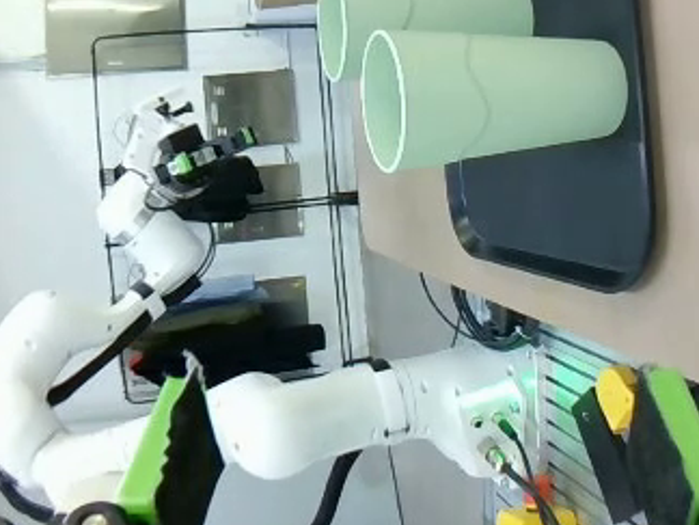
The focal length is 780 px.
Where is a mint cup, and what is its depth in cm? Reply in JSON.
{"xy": [447, 96], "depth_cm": 44.5}
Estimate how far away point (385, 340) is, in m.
4.223
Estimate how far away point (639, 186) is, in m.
0.486
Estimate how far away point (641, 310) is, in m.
0.500
